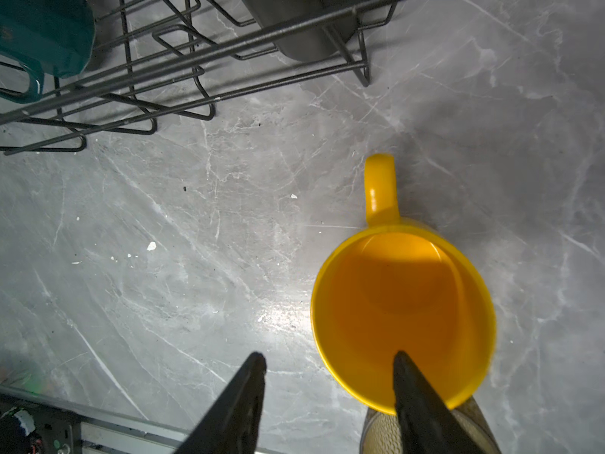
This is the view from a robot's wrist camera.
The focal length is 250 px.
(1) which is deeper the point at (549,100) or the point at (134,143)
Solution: the point at (134,143)
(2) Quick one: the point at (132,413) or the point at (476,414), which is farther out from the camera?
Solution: the point at (132,413)
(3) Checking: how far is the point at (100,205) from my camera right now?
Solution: 323 mm
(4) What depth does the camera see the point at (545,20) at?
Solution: 153 mm
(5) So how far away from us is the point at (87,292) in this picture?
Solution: 343 mm
